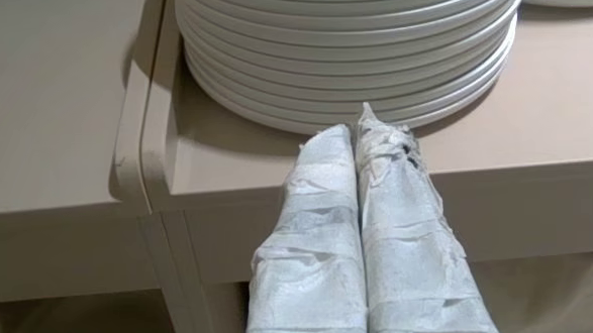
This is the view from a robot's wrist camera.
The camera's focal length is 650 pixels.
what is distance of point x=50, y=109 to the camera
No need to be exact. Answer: Estimated at 0.45 m.
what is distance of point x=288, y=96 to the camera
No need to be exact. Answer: Estimated at 0.39 m.
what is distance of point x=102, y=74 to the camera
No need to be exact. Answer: Estimated at 0.48 m.
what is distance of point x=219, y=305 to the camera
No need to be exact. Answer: Estimated at 0.49 m.
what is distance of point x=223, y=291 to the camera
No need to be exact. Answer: Estimated at 0.48 m.
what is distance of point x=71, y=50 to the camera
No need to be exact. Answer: Estimated at 0.51 m.
